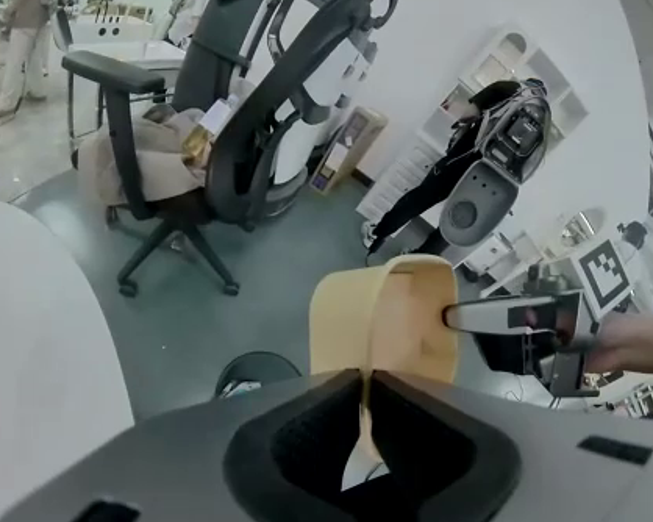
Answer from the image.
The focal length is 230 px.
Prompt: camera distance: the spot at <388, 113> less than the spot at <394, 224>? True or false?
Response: false

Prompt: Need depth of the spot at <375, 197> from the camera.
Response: 1.75 m

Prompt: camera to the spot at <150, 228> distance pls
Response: 0.94 m

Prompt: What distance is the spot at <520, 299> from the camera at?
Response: 0.16 m

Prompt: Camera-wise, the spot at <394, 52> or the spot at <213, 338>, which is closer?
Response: the spot at <213, 338>

